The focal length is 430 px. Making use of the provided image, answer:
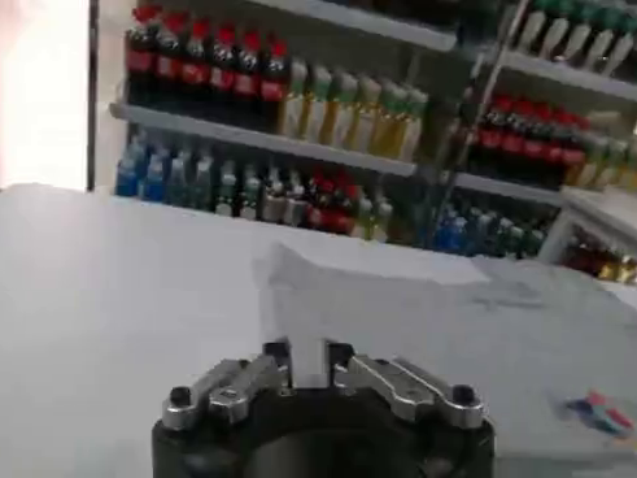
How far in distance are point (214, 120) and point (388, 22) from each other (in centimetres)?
52.9

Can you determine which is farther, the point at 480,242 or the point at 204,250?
the point at 480,242

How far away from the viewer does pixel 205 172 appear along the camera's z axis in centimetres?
122.2

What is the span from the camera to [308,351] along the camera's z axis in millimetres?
345

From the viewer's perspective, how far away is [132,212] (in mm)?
472

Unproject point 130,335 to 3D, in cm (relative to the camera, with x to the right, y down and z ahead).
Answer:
(-14.0, 7.2, 30.5)

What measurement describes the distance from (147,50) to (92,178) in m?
0.369

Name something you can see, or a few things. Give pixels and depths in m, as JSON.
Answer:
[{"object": "shirt", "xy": [411, 292], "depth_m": 0.477}]

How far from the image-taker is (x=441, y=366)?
14.70 inches

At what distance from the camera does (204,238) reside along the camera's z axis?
464 millimetres

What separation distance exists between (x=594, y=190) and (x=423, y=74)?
0.687 m

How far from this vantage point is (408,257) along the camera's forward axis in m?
0.556

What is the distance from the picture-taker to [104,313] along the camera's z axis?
0.318m

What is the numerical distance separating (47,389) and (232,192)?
1061 millimetres

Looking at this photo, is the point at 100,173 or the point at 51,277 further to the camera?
the point at 100,173

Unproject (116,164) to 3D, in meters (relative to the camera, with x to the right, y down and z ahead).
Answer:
(-0.644, -0.237, 1.310)

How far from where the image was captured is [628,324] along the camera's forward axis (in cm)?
55.0

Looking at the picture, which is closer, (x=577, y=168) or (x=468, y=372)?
(x=468, y=372)
